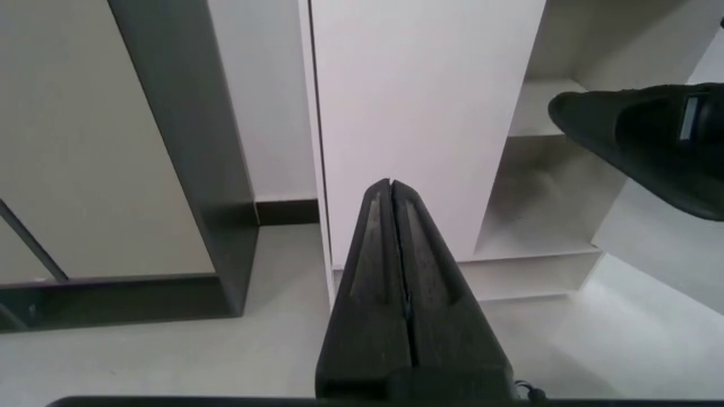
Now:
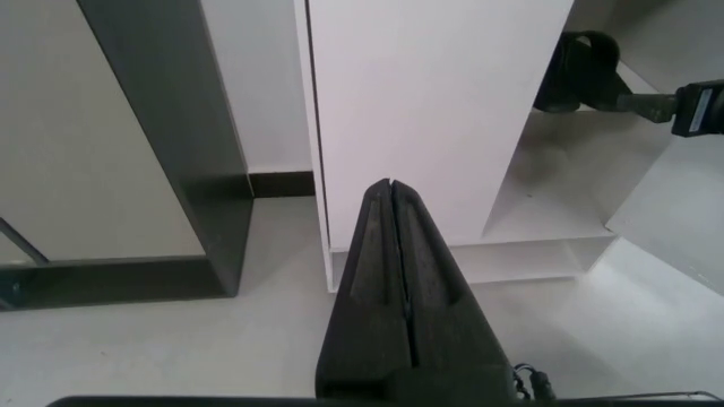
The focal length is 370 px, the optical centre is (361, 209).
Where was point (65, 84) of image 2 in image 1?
[104, 111]
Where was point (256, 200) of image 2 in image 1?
[261, 228]
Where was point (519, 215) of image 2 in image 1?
[510, 234]
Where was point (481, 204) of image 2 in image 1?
[471, 220]
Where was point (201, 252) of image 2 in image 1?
[212, 270]
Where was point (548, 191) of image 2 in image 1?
[535, 212]
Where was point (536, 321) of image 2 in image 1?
[533, 338]
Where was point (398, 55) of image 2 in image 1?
[390, 84]
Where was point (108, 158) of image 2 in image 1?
[133, 177]
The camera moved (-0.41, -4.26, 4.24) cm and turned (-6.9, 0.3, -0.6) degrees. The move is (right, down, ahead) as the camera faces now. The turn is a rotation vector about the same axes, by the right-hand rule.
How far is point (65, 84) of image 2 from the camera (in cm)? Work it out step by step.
In image 1: (104, 111)
Lens distortion: small
With the camera's turn undone = (104, 111) rotated by (6.9, -0.3, 0.6) degrees = (92, 58)
Shift in x = 92 - 65 = 27 px
Pixels from centre = 92 - 361 = -269 px
Depth = (focal length * move right - pixels from centre * move ahead) / shift = (370 * (-0.41) - (-269) * 4.24) / 27 = (-151.7 - (-1140.56)) / 27 = 988.86 / 27 = 36.6 cm
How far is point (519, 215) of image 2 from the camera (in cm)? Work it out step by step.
In image 1: (510, 234)
Lens distortion: small
With the camera's turn undone = (510, 234) rotated by (6.9, -0.3, 0.6) degrees = (508, 191)
Shift in y = 191 - 215 = -24 px
Pixels from centre = 191 - 209 = -18 px
Depth = (focal length * move down - pixels from centre * move ahead) / shift = (370 * (-4.26) - (-18) * 4.24) / (-24) = (-1576.2 - (-76.32)) / (-24) = -1499.88 / (-24) = 62.5 cm
